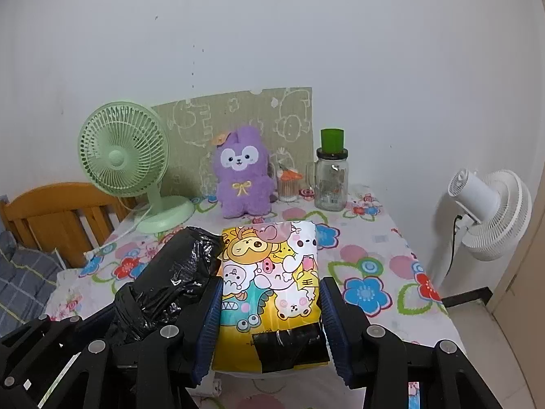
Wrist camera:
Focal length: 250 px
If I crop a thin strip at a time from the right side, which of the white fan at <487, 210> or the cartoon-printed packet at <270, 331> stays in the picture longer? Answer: the cartoon-printed packet
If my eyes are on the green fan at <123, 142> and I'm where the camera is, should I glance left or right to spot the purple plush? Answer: right
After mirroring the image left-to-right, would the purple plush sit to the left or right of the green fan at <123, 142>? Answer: left
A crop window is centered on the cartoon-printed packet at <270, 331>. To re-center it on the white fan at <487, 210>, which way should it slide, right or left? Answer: right
